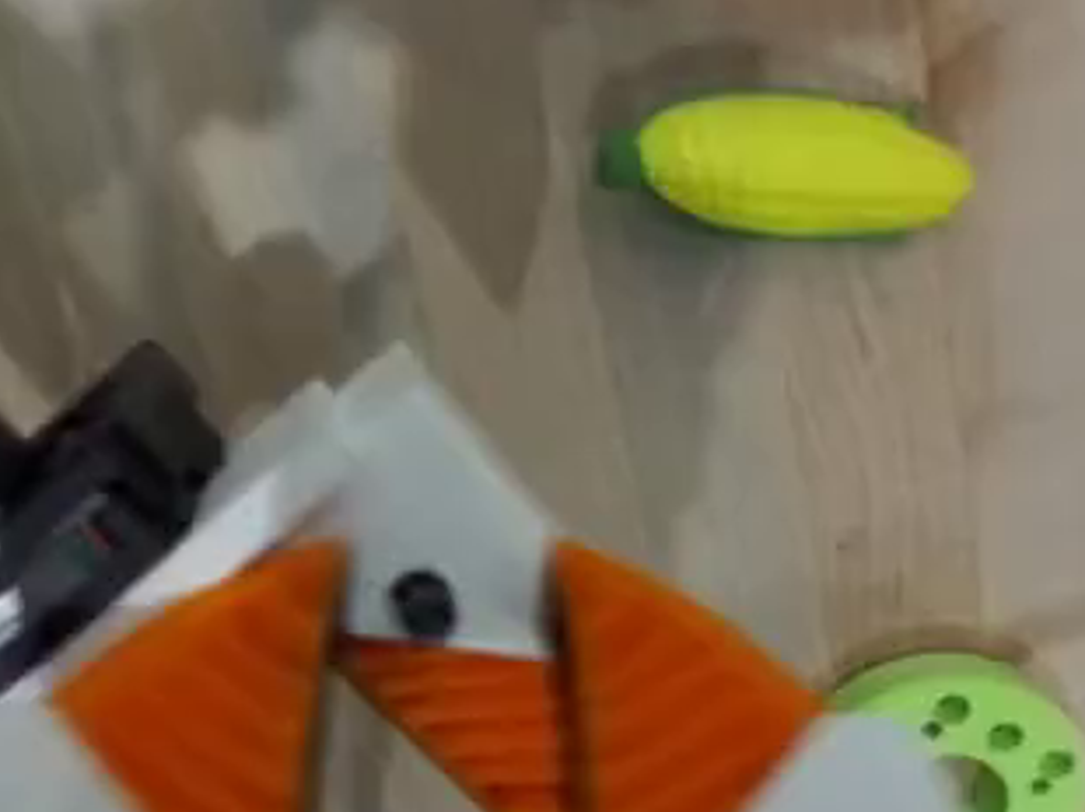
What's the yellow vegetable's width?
3.2cm
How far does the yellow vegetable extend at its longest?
8.9cm
